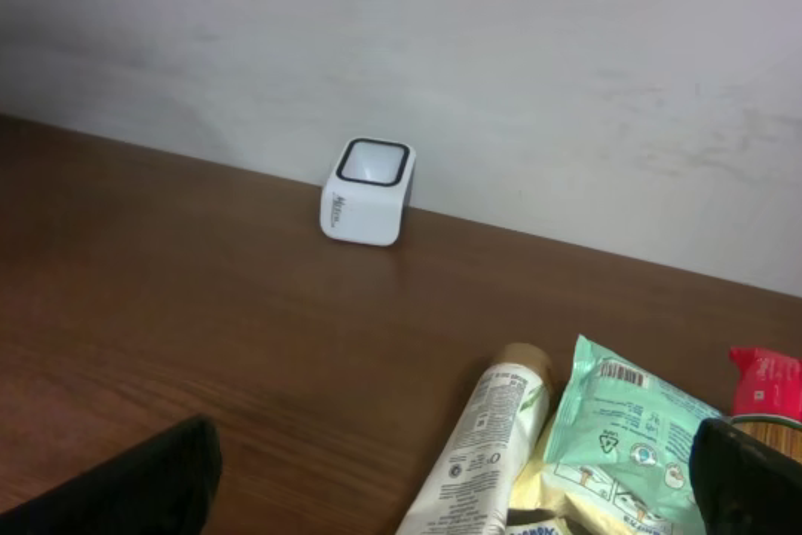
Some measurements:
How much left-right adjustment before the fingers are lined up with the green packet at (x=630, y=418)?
0.092 meters to the right
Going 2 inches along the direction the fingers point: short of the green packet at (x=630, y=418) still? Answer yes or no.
Yes
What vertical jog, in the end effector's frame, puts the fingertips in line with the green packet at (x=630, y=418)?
0.106 meters down
